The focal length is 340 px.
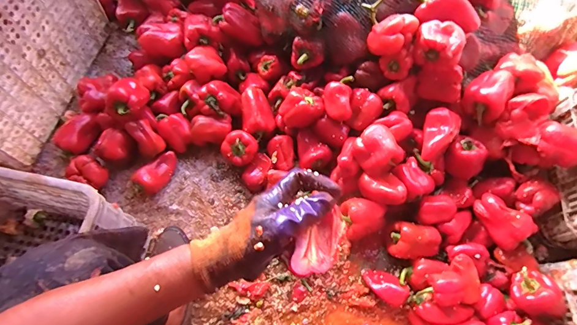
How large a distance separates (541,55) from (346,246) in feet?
2.369

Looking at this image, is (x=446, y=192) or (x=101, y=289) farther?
(x=446, y=192)

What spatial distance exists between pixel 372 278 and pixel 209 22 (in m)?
0.768

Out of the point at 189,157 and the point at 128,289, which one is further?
the point at 189,157

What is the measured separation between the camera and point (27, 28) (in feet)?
2.475

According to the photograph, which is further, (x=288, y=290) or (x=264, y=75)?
(x=264, y=75)

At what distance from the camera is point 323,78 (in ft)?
2.921

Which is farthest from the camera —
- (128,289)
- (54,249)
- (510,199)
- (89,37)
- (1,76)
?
(89,37)

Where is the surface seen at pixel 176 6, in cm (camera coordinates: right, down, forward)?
(-32.8, -45.7, 100.8)

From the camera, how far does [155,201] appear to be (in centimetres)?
85.4

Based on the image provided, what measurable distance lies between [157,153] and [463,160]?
0.729 metres

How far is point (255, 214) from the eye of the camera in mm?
335

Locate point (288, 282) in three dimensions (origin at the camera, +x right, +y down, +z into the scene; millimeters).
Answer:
(1, 280, 804)

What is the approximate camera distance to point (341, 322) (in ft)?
2.575

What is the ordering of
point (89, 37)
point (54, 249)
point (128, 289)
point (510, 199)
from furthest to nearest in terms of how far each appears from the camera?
point (89, 37) > point (510, 199) > point (54, 249) > point (128, 289)

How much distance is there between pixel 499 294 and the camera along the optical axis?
0.775 m

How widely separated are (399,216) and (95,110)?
0.825 meters

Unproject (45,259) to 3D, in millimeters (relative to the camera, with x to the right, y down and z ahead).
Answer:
(-255, 102, 360)

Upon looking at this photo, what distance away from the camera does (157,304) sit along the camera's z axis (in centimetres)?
32.3

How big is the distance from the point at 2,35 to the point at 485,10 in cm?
106.4

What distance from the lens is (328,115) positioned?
82.8cm

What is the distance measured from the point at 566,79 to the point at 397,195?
579mm

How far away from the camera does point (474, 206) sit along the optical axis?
824 mm
